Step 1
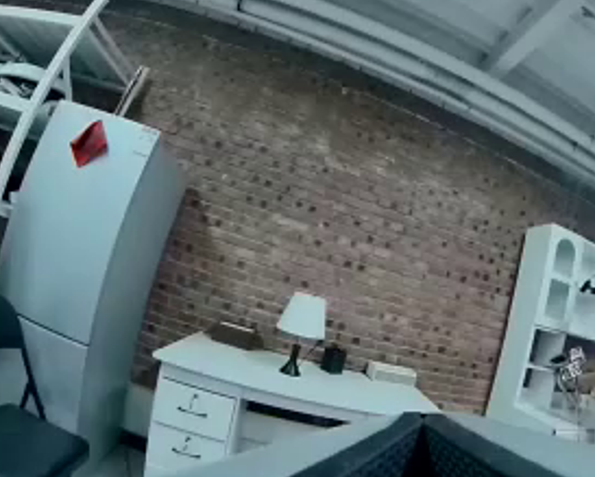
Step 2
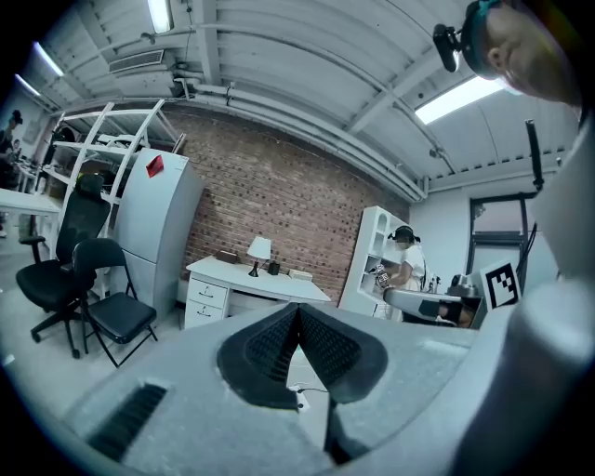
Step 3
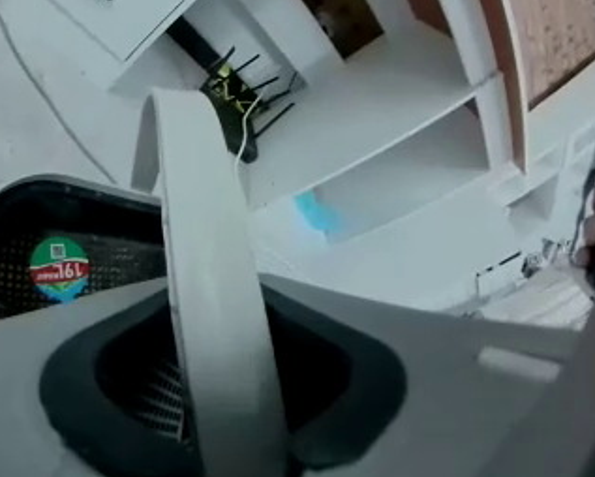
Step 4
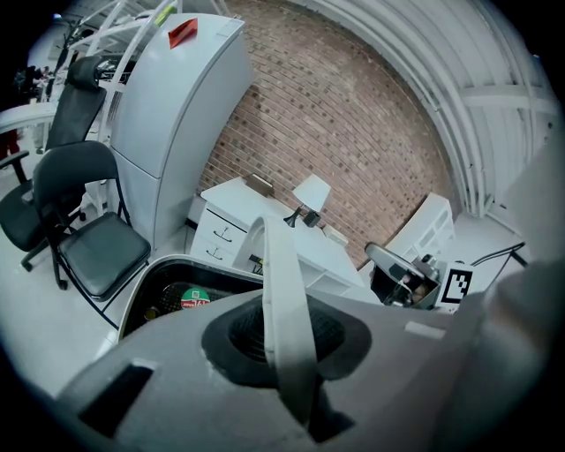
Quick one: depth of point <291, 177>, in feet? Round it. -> 4 feet
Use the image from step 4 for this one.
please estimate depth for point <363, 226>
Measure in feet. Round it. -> 4 feet
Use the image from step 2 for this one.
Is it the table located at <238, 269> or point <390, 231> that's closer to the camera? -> the table located at <238, 269>
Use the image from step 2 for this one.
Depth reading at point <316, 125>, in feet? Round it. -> 5 feet
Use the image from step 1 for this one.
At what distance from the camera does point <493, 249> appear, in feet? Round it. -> 6 feet
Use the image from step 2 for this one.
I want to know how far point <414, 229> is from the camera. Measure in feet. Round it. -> 8 feet
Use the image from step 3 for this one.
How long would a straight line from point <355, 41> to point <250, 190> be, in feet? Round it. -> 2 feet
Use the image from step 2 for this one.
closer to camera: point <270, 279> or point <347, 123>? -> point <270, 279>
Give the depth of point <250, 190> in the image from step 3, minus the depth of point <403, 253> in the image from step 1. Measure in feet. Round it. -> -3 feet
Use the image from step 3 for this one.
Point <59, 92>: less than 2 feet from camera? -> yep
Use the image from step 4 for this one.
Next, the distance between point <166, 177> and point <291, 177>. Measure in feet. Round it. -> 3 feet
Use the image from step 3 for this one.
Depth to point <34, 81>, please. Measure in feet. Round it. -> 1 foot
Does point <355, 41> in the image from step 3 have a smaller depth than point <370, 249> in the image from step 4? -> nope
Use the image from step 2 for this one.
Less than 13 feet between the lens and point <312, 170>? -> yep
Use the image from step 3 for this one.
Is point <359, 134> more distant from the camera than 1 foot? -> yep
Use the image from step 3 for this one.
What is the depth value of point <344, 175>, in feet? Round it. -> 4 feet
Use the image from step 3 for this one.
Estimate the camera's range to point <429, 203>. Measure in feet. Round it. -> 3 feet
